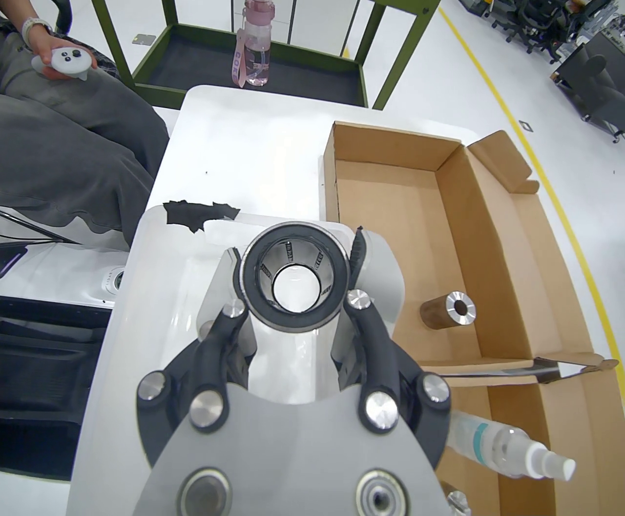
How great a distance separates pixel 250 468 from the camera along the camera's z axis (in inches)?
1.86

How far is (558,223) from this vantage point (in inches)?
52.55

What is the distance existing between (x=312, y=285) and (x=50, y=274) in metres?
0.564

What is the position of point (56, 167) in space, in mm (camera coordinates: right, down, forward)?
(-414, -133, 359)

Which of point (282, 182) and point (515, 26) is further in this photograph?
point (515, 26)

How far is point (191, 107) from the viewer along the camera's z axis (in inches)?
15.51

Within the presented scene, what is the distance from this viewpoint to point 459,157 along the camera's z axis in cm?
36.1

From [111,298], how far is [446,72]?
264.4cm

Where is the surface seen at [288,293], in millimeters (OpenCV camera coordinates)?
(-23, 58, 295)

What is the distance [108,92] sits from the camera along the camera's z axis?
0.448 meters

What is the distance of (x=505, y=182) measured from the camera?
0.426 meters

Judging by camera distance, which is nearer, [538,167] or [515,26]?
[538,167]

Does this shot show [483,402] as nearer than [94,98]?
Yes

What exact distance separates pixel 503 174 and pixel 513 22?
4.557 m

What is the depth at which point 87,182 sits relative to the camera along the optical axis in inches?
15.34

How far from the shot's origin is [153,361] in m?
0.238

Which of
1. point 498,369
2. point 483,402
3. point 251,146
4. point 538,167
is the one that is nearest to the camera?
point 498,369

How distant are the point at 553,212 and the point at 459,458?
185.9cm

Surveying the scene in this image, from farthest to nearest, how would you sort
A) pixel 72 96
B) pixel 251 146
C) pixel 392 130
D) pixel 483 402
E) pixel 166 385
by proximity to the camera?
pixel 72 96 > pixel 251 146 > pixel 392 130 > pixel 483 402 > pixel 166 385

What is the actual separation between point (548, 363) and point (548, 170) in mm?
2116

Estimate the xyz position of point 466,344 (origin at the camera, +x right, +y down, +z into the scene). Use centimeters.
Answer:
(21.3, 12.9, 29.8)

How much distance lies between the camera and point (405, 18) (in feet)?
7.333

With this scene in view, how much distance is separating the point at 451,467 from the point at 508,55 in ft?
12.801
